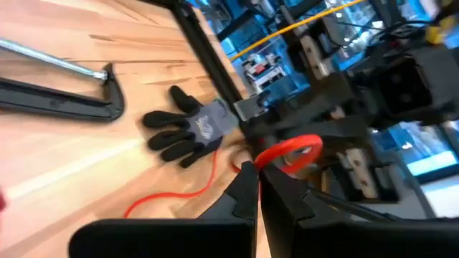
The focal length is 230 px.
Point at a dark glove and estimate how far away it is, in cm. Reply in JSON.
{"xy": [195, 139], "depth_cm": 38.9}
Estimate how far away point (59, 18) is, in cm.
30.5
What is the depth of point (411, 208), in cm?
106.1
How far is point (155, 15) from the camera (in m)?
0.499
